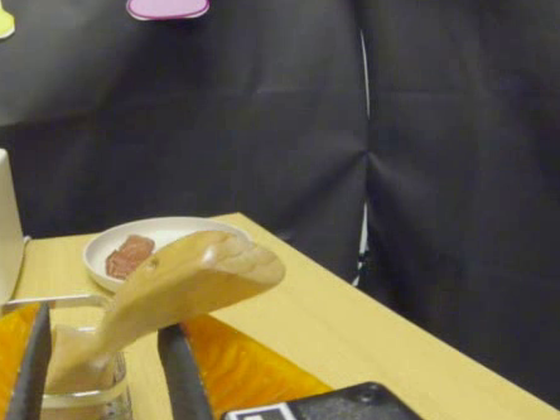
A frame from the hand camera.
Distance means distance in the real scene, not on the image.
**How much distance lies between point (x=19, y=99) and point (x=67, y=157), point to point? Round it.**
Approx. 0.14 m

**Check whether the distance from the camera to point (x=426, y=199) is below 0.4 m. Reply YES or NO.**
NO

**If you measured straight from point (x=357, y=109) to point (x=426, y=199) with a ruler, what would you get? Round it.**
Approx. 0.27 m

**Quick one: how much further out is point (x=19, y=99) than point (x=143, y=309)? Round it.**
Approx. 0.42 m

